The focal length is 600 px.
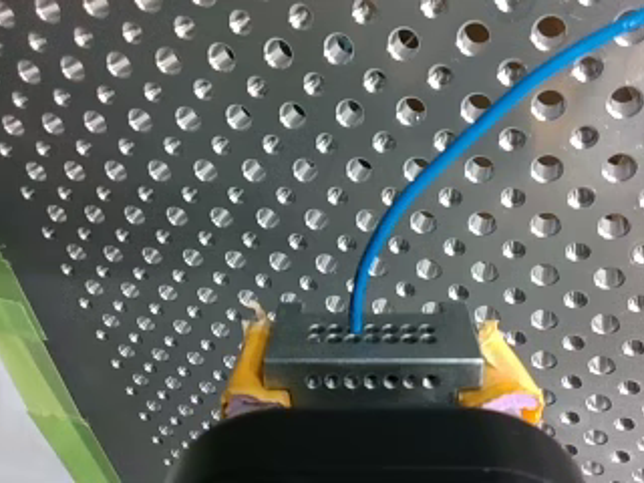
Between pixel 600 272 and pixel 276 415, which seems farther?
pixel 600 272

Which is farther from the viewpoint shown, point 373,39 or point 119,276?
point 119,276

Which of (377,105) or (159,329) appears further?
(159,329)

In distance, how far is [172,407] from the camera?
327mm

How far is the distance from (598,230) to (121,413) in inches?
10.88

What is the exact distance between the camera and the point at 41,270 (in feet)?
0.972

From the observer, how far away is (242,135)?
0.213m

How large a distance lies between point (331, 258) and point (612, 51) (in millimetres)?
120

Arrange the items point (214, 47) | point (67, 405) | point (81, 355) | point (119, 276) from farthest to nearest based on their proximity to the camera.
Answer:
point (67, 405) → point (81, 355) → point (119, 276) → point (214, 47)

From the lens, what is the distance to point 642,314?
198 millimetres

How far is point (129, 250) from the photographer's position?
0.876 feet

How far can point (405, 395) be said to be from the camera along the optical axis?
0.356 feet

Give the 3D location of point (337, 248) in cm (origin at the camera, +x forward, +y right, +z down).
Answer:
(22.7, 0.6, 0.3)

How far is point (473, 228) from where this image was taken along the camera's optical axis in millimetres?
204

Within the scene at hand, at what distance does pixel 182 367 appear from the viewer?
0.307 meters

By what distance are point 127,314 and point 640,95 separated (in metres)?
0.234

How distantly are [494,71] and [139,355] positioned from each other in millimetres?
224

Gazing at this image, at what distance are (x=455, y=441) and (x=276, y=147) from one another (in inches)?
5.99

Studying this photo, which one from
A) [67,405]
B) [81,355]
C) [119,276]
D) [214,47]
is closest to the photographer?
[214,47]

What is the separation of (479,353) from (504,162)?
9.4cm

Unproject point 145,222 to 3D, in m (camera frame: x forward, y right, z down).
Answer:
(0.254, -0.072, -0.008)

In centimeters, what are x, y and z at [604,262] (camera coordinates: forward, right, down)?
(19.2, 9.2, 0.7)

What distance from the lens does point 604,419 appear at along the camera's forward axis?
9.05 inches
